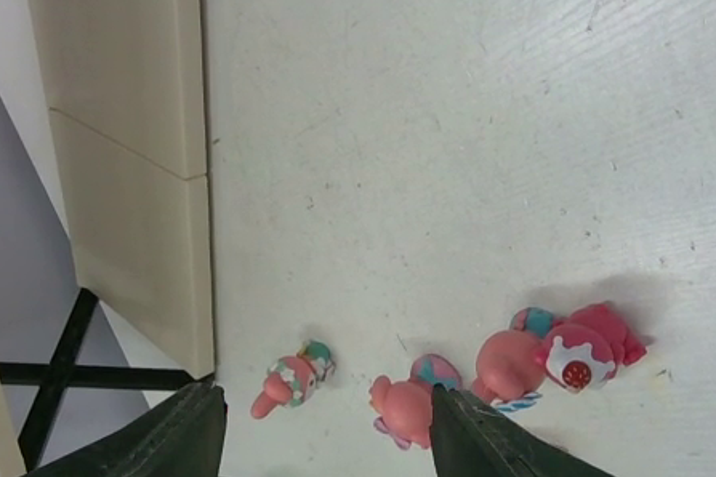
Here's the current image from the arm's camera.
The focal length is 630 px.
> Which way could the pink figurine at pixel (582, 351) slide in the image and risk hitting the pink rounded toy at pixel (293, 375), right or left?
Left
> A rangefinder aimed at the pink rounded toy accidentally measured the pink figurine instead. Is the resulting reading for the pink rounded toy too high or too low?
Too low
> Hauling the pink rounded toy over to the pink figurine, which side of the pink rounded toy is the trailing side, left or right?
Left
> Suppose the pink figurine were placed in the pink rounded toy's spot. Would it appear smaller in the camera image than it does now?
Yes
